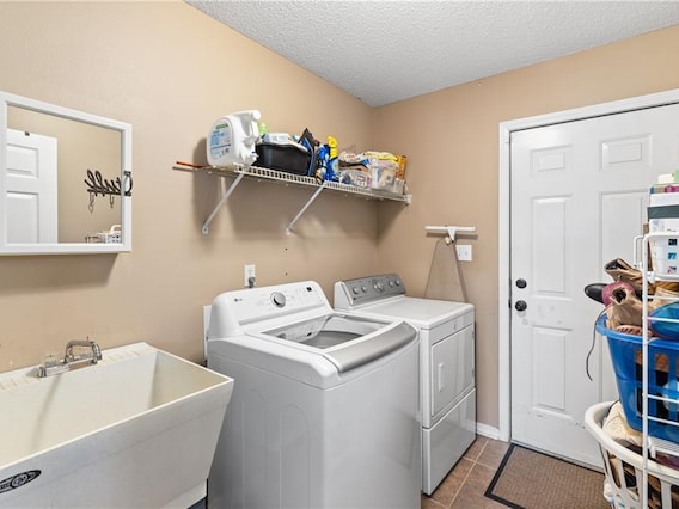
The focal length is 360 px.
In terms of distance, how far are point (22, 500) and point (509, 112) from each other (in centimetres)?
283

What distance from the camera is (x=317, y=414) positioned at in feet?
4.08

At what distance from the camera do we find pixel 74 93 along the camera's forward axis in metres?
1.33

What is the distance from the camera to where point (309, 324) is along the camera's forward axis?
1863mm

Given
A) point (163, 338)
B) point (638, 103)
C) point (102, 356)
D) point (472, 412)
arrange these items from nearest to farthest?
point (102, 356) → point (163, 338) → point (638, 103) → point (472, 412)

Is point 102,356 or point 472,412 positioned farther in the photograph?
point 472,412

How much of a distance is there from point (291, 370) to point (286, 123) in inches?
60.1

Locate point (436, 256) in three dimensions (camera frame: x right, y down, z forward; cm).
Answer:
(72, 1, 269)

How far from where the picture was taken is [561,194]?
7.28 ft

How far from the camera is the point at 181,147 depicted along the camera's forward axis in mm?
1666

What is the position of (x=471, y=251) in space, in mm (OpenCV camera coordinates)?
(930, -20, 2551)

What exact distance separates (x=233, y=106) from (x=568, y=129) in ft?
6.46

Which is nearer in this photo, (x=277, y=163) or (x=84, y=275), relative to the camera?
(x=84, y=275)

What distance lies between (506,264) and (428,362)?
3.19 ft

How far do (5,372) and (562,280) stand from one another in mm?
2700

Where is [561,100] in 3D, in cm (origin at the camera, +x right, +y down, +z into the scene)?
(135, -94, 222)

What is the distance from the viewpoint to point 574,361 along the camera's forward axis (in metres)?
2.21

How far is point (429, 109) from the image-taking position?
271 centimetres

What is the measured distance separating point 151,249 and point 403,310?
56.8 inches

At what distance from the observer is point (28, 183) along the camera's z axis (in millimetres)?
1185

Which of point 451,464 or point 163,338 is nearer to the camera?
point 163,338

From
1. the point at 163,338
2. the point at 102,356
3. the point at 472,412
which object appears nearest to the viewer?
the point at 102,356

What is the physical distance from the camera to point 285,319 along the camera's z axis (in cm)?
184
